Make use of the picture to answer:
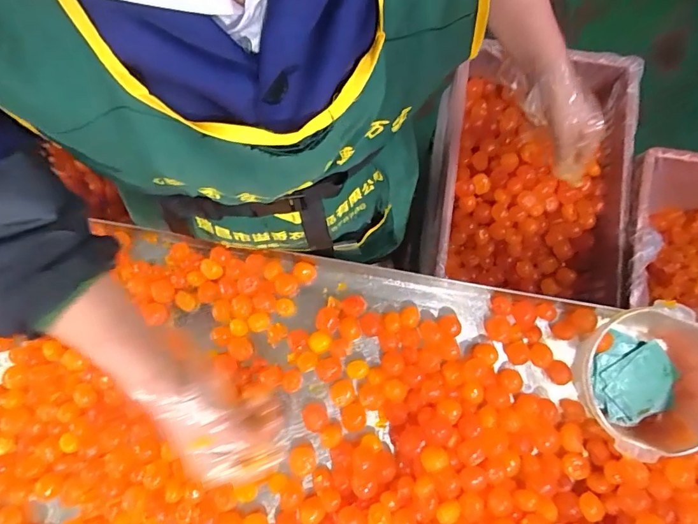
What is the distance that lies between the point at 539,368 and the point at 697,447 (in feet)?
0.559

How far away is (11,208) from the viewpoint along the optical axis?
0.345 m

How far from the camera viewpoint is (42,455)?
1.796 ft

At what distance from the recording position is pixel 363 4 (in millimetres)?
235

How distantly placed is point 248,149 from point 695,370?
56.7 centimetres

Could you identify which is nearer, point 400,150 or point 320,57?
point 320,57

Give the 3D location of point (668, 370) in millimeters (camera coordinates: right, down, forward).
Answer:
(390, 132, 530)

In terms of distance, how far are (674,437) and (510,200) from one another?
15.68 inches

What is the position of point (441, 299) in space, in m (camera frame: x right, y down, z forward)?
(0.122, 0.050, 0.585)

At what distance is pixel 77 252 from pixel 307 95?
26.3 cm

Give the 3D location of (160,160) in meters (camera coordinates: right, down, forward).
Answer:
(-0.116, -0.063, 0.281)

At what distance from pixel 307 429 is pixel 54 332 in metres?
0.298

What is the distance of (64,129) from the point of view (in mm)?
244

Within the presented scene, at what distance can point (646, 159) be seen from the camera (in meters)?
0.694

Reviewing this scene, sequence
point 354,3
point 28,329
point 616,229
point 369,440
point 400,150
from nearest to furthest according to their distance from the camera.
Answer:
point 354,3 < point 28,329 < point 400,150 < point 369,440 < point 616,229

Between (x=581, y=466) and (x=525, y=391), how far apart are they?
0.104m

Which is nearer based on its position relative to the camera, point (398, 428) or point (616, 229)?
point (398, 428)

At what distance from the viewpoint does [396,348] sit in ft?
1.812

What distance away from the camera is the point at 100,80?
223 millimetres

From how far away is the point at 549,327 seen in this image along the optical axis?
566mm

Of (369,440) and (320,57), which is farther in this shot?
(369,440)

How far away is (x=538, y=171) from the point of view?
2.337 ft

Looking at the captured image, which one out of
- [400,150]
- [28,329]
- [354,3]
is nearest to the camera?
[354,3]
